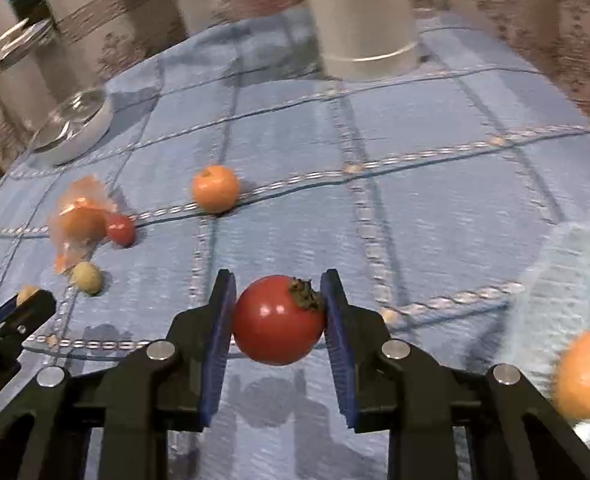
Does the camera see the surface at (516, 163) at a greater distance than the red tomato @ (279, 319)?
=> yes
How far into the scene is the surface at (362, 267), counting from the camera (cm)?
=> roughly 23.4 cm
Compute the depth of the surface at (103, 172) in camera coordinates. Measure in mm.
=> roughly 392 mm
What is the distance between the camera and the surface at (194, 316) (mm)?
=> roughly 97 mm
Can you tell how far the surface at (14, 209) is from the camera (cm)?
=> roughly 38.6 cm
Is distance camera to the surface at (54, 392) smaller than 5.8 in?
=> yes
